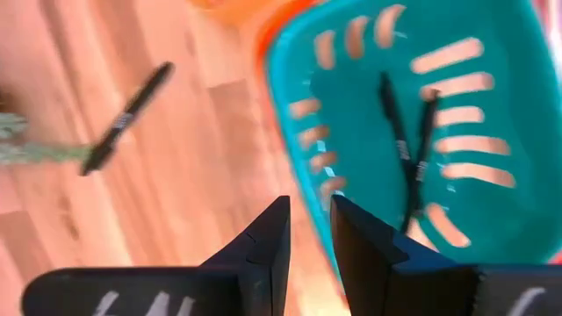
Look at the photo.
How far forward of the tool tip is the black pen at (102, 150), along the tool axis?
16.6 centimeters.
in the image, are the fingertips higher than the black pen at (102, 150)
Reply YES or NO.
NO.
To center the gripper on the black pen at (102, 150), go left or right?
Left.
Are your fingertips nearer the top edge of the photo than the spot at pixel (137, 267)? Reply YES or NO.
YES.
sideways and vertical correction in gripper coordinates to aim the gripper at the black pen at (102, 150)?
19.2 centimeters to the left and 3.5 centimeters down.
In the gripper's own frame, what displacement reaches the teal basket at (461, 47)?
12.5 centimeters to the right, 5.9 centimeters up and 13.8 centimeters forward.
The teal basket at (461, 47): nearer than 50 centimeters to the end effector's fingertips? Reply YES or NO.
YES.
